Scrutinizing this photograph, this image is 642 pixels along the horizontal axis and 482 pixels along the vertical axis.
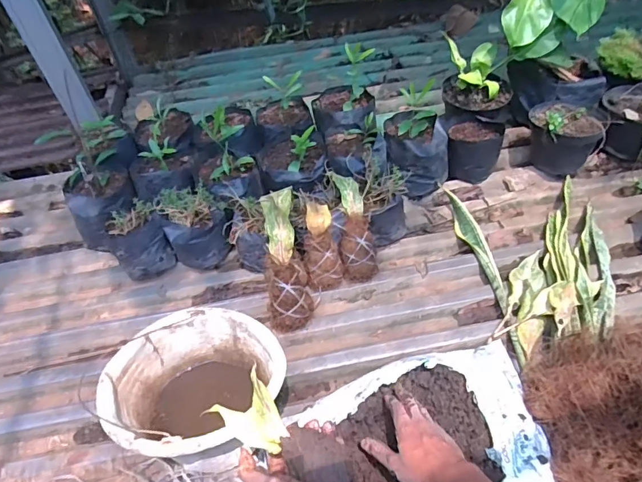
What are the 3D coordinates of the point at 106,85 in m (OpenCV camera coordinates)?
(-0.784, -0.568, 1.671)

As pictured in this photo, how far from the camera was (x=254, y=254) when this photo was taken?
0.939m

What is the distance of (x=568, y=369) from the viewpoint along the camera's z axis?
0.666 metres

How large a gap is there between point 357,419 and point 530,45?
916mm

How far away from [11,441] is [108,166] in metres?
0.586

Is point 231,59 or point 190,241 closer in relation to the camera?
point 190,241

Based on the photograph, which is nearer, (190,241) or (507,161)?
(190,241)

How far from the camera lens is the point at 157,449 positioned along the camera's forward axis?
57.4 centimetres

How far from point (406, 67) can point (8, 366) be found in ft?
4.534

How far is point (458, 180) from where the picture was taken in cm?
110.4

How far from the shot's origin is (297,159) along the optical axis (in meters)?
1.030

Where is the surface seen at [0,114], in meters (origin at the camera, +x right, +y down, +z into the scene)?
(-1.094, -0.432, 1.566)

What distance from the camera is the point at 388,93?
4.672 feet

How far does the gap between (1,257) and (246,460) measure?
3.181ft

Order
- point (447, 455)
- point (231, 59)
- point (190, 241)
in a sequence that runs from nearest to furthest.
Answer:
point (447, 455) < point (190, 241) < point (231, 59)

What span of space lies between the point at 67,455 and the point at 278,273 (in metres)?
0.457

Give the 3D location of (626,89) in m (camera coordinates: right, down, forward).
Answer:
(0.756, -0.375, 1.099)

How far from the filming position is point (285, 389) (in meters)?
0.813

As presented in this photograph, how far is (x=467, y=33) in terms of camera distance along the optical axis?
166.4cm

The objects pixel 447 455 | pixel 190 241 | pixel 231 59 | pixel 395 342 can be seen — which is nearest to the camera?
pixel 447 455

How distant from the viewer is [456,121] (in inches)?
44.36

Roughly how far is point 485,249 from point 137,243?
0.733m

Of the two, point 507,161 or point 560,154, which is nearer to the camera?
point 560,154
